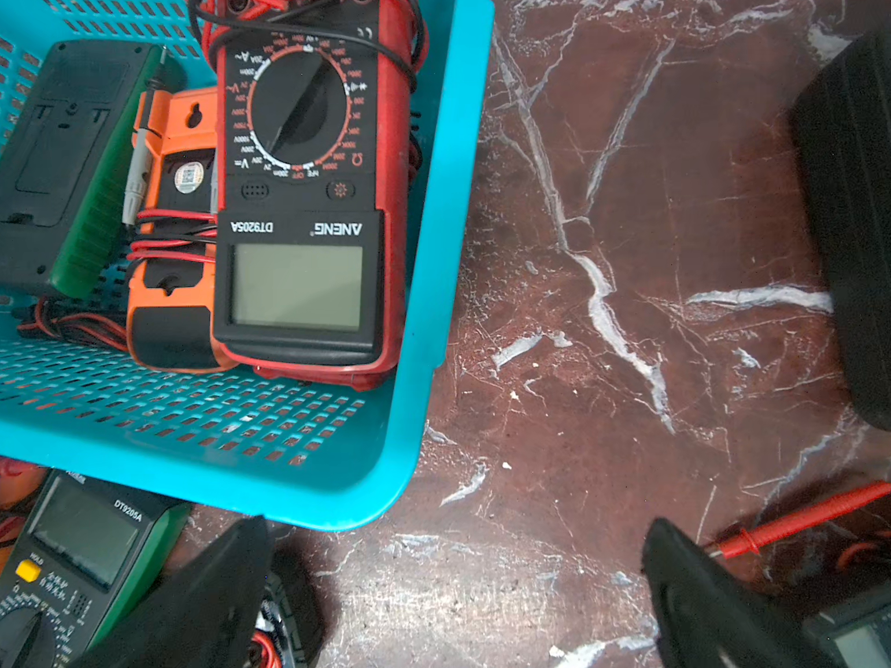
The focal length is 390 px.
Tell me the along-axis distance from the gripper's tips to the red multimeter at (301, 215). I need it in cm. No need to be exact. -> 11cm
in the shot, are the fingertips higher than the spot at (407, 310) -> no
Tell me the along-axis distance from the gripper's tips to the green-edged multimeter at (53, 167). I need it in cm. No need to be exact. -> 19cm
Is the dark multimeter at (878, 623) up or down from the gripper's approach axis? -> down
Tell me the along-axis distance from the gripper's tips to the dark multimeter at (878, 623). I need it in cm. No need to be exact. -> 4cm
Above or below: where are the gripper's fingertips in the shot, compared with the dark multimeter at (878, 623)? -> above
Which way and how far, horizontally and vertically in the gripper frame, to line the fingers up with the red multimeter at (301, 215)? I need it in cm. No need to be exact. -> 7cm to the left; 5cm up
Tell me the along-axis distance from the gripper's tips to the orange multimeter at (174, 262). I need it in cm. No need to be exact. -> 15cm
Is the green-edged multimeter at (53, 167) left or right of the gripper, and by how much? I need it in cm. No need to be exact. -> 25cm to the left
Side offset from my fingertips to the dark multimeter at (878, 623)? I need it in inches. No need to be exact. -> 8in to the right
